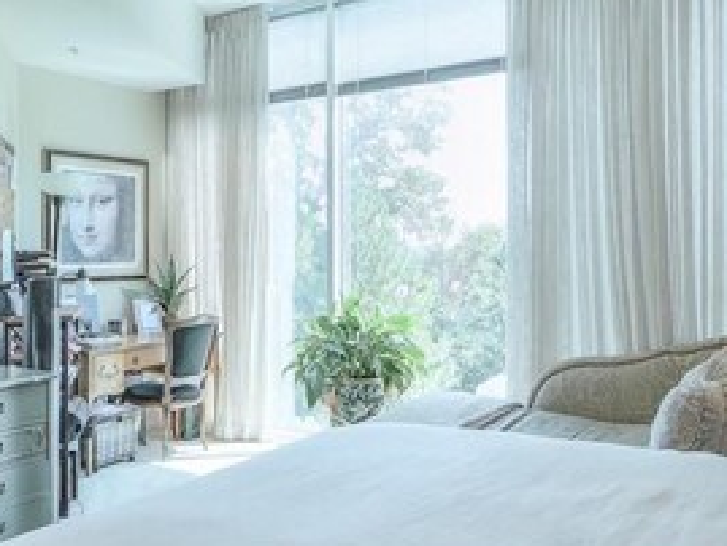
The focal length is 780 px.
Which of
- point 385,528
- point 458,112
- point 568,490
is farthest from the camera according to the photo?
point 458,112

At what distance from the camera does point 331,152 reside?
4.90 meters

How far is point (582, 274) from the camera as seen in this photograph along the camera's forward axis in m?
3.83

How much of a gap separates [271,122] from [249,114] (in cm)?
15

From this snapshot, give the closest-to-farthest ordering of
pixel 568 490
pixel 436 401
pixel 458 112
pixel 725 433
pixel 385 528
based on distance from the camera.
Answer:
pixel 385 528 → pixel 568 490 → pixel 725 433 → pixel 436 401 → pixel 458 112

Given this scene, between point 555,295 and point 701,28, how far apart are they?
53.6 inches

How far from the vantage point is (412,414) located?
317cm

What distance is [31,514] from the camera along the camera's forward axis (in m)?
3.18

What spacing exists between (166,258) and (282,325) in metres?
1.03

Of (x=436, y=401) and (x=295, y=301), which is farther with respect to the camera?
(x=295, y=301)

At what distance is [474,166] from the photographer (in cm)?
443

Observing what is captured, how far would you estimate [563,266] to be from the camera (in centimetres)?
389

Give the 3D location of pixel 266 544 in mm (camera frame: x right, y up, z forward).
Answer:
(-184, -495, 1440)

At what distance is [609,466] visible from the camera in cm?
207

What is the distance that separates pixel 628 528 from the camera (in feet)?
5.31

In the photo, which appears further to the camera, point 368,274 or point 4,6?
point 368,274

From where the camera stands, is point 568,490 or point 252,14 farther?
point 252,14

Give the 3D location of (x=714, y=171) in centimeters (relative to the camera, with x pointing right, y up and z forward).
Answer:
(151, 45, 354)

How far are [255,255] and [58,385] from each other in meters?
1.91

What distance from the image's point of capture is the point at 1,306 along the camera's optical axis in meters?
3.77

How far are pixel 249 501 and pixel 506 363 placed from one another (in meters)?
2.60

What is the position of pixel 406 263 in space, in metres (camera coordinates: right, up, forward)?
(0.24, 0.06, 4.69)

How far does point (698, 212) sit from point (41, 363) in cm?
307
